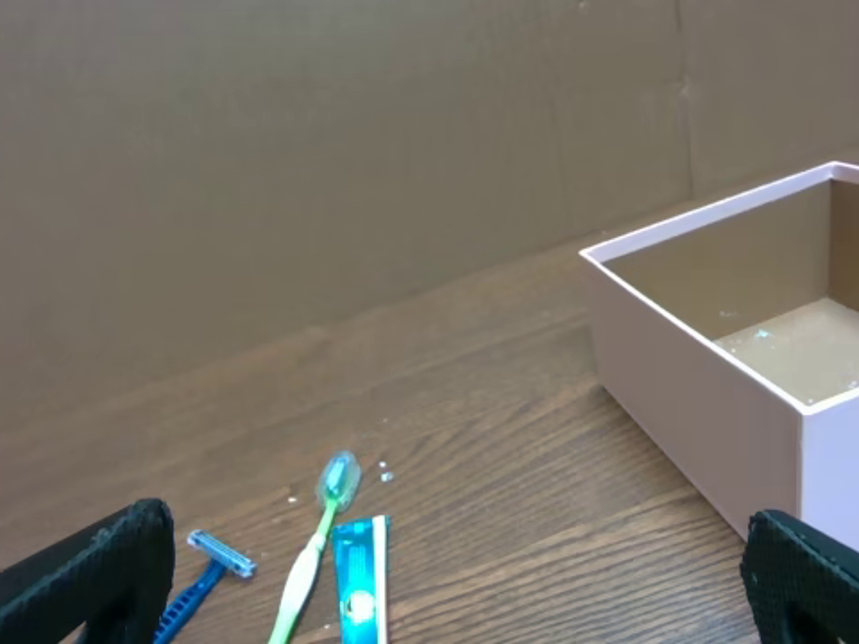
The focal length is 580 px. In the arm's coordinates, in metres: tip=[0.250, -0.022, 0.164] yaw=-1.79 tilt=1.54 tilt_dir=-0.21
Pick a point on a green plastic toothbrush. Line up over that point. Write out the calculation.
Green plastic toothbrush: pixel (337, 489)
Where the gripper would land: below the picture
Gap right in the picture ≈ -0.126 m
Gap up in the picture ≈ 0.208 m
Picture right, in the arm's axes = (cos(yaw), sin(yaw)) = (cos(-1.79), sin(-1.79)) = (-0.217, -0.976)
Picture up, in the arm's axes = (-sin(yaw), cos(yaw)) = (0.976, -0.217)
Move = gap right × picture right + gap up × picture up = -0.126 × (-0.217, -0.976) + 0.208 × (0.976, -0.217) = (0.230, 0.078) m
Goal = tip + move = (0.250, -0.022) + (0.230, 0.078) = (0.480, 0.056) m
Length of the move = √(0.230² + 0.078²) = 0.243 m
Lined up before the move (within 0.02 m)? 0.243 ≥ 0.02, so no
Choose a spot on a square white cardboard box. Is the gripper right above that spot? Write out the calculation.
Square white cardboard box: pixel (813, 312)
Where the gripper would land: below the picture
Gap right in the picture ≈ 0.211 m
Gap up in the picture ≈ 0.297 m
Picture right, in the arm's axes = (cos(yaw), sin(yaw)) = (cos(-1.79), sin(-1.79)) = (-0.217, -0.976)
Picture up, in the arm's axes = (-sin(yaw), cos(yaw)) = (0.976, -0.217)
Move = gap right × picture right + gap up × picture up = 0.211 × (-0.217, -0.976) + 0.297 × (0.976, -0.217) = (0.244, -0.270) m
Goal = tip + move = (0.250, -0.022) + (0.244, -0.270) = (0.494, -0.292) m
Length of the move = √(0.244² + (-0.270)²) = 0.364 m
Lined up (within 0.02 m)? 0.364 ≥ 0.02, so no
